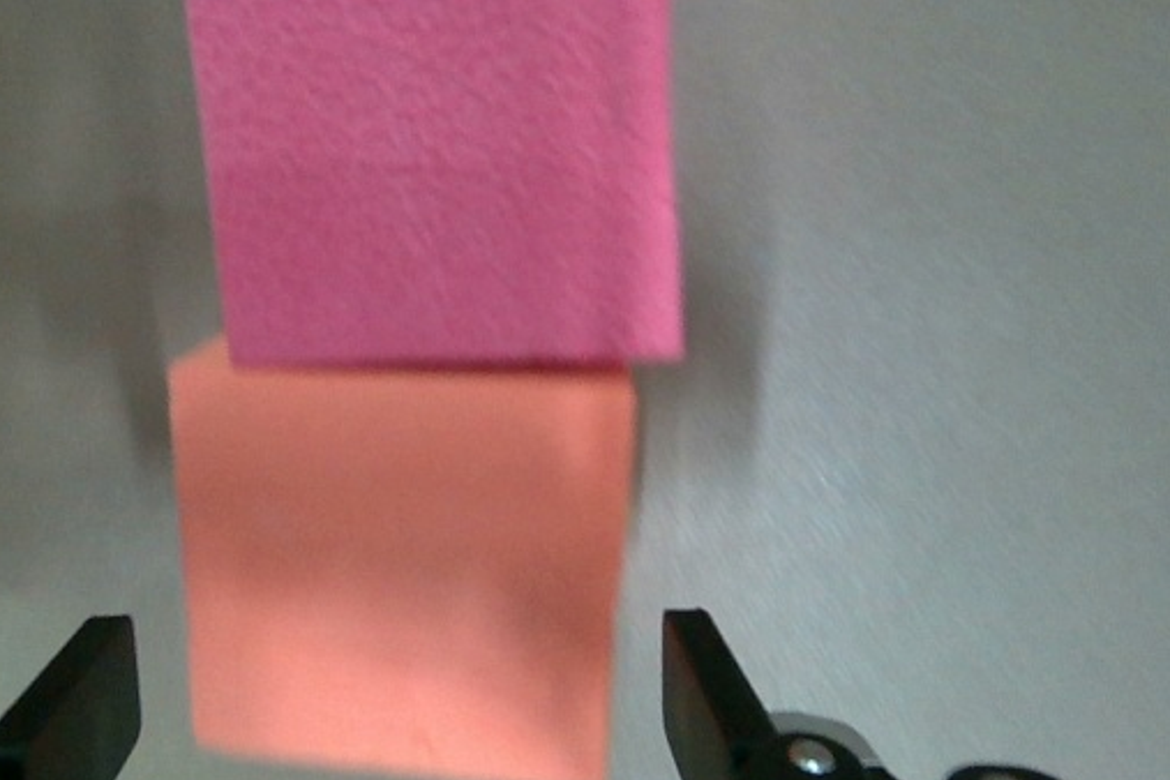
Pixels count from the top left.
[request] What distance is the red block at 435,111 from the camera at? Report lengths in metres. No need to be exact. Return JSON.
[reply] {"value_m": 0.11}
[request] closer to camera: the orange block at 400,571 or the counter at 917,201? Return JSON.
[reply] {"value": "orange block"}
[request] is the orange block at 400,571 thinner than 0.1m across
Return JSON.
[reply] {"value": true}
